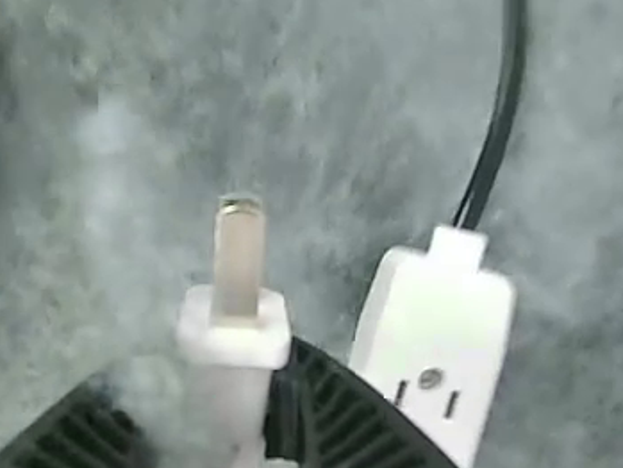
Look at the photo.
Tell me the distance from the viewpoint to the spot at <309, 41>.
19.0 cm.
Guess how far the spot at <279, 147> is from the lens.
19.0 cm.
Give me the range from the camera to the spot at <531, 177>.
19.6 cm.
